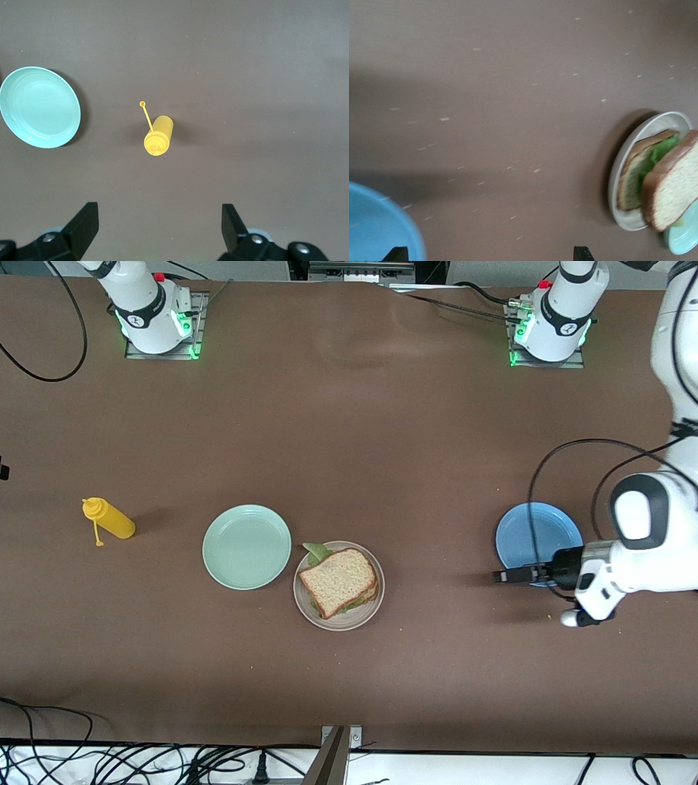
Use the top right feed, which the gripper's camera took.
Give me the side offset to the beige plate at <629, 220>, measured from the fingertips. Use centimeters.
20.7cm right
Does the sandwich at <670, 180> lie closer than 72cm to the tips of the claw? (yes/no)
yes
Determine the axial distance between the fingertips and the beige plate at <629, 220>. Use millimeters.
286mm
